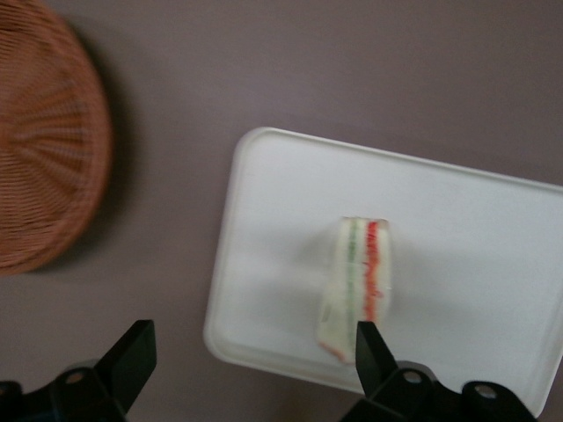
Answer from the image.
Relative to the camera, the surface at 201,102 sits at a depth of 0.363 m.
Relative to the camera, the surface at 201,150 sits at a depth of 0.371 m.
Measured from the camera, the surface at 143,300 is 0.403 m away.
